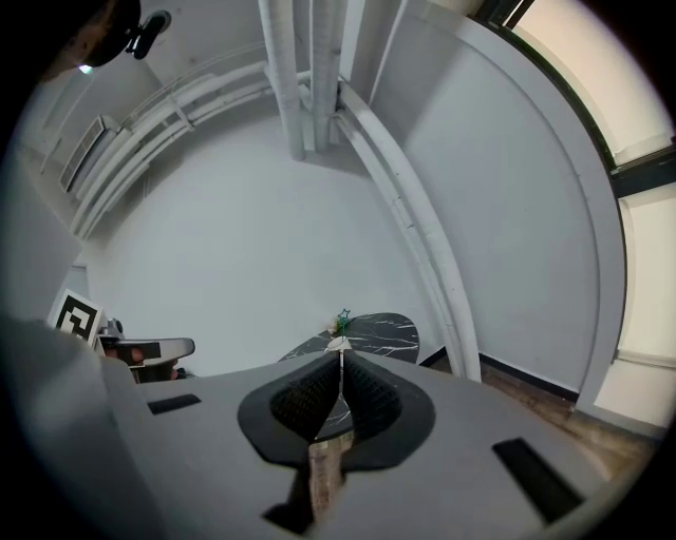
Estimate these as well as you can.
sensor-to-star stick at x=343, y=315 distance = 111.3 centimetres
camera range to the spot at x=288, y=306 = 108.5 centimetres
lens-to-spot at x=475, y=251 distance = 68.9 centimetres
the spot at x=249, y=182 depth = 112.8 centimetres
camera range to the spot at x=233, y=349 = 101.5 centimetres
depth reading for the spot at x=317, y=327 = 109.2 centimetres
